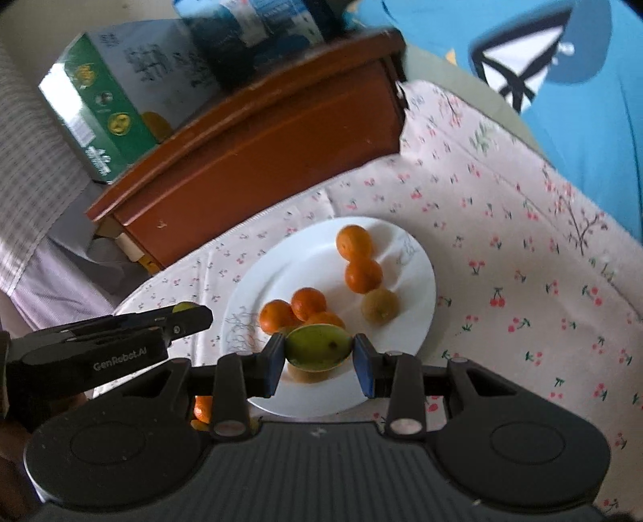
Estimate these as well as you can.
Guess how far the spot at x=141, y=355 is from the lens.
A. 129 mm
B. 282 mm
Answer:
A.
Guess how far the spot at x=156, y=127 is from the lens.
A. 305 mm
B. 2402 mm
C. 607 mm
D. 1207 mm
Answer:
A.
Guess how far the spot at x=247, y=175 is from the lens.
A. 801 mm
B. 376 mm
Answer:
B.
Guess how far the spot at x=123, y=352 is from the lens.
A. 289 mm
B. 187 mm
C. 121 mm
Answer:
C.
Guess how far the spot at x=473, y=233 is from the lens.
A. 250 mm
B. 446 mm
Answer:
A.
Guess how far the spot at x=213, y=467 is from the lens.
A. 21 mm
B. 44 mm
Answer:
B.
